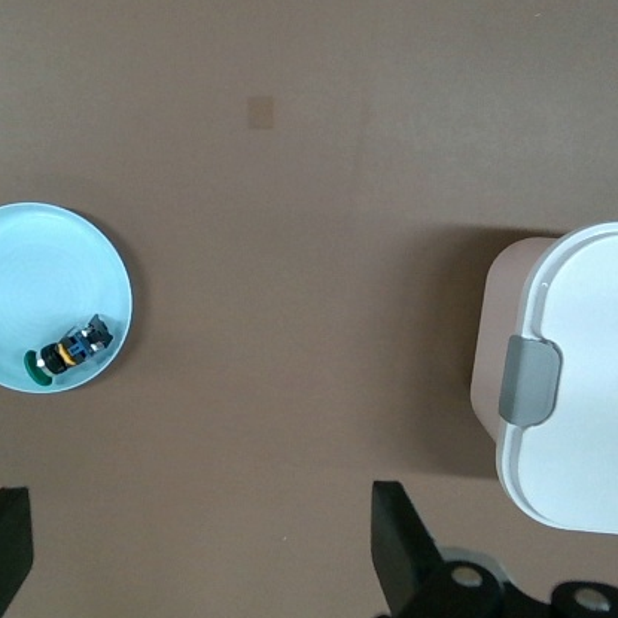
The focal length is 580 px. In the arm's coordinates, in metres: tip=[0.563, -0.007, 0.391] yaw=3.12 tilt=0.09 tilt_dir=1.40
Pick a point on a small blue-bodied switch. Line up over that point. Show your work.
Small blue-bodied switch: at (75, 346)
Going straight down, the gripper lands at: (236, 269)
Gap right in the image ≈ -0.150 m
Gap up in the image ≈ -0.063 m
Image right, in the arm's axes = (cos(yaw), sin(yaw)) = (cos(3.12), sin(3.12)) = (-1.000, 0.022)
Image up, in the arm's axes = (-sin(yaw), cos(yaw)) = (-0.022, -1.000)
Move = gap right · image right + gap up · image up = -0.150 · (-1.000, 0.022) + (-0.063) · (-0.022, -1.000) = (0.151, 0.060) m
Goal = tip + move = (0.563, -0.007) + (0.151, 0.060) = (0.714, 0.053) m
Distance to move = √(0.151² + 0.060²) = 0.162 m
Lined up before moving (within 0.02 m)? 0.162 ≥ 0.02, so no
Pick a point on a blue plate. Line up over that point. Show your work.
Blue plate: at (15, 288)
Going straight down, the gripper lands at: (236, 269)
Gap right in the image ≈ -0.215 m
Gap up in the image ≈ -0.015 m
Image right, in the arm's axes = (cos(yaw), sin(yaw)) = (cos(3.12), sin(3.12)) = (-1.000, 0.022)
Image up, in the arm's axes = (-sin(yaw), cos(yaw)) = (-0.022, -1.000)
Move = gap right · image right + gap up · image up = -0.215 · (-1.000, 0.022) + (-0.015) · (-0.022, -1.000) = (0.215, 0.010) m
Goal = tip + move = (0.563, -0.007) + (0.215, 0.010) = (0.778, 0.003) m
Distance to move = √(0.215² + 0.010²) = 0.215 m
Lined up before moving (within 0.02 m)? 0.215 ≥ 0.02, so no
